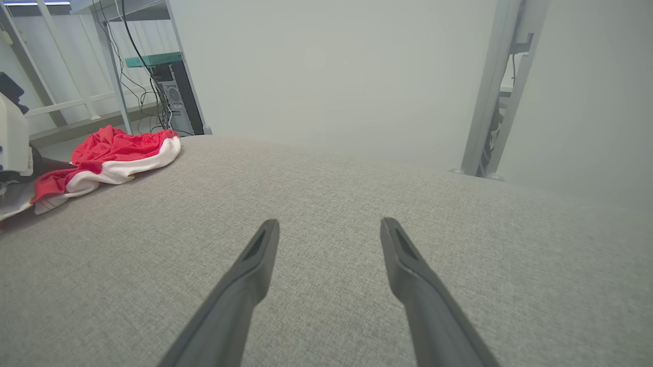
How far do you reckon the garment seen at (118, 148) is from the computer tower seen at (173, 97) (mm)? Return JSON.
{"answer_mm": 1220}

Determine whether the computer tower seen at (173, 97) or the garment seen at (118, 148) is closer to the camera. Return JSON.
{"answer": "garment"}

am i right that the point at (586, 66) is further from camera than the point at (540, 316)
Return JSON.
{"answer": true}

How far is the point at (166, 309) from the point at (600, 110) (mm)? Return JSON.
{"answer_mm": 637}

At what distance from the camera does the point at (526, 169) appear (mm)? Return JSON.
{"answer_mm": 493}

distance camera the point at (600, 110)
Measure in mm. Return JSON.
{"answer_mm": 389}

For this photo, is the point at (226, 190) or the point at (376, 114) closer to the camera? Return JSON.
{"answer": "point at (226, 190)"}

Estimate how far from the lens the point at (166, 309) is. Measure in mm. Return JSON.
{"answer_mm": 145}

